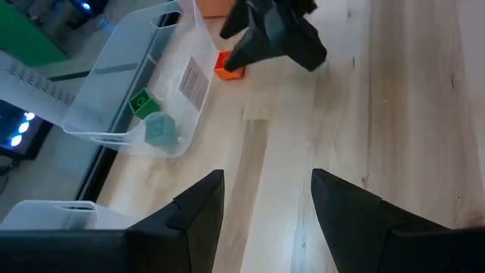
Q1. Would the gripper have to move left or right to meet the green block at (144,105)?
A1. left

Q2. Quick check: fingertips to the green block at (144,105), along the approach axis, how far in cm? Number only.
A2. 23.5

